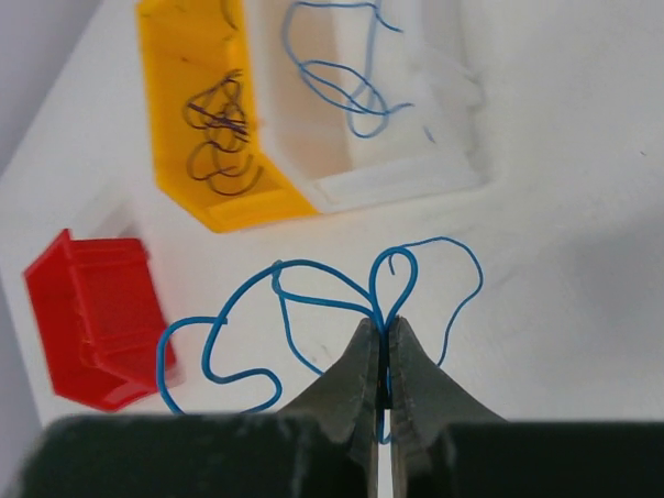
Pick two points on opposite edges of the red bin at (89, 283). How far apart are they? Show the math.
Physical size ≈ 13.8 cm
Edge pixels: (39, 333), (158, 303)
Size in pixels = √((158 - 39)² + (333 - 303)²) = 123 px
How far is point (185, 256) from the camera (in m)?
0.484
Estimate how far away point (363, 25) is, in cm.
34.1
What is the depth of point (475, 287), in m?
0.311
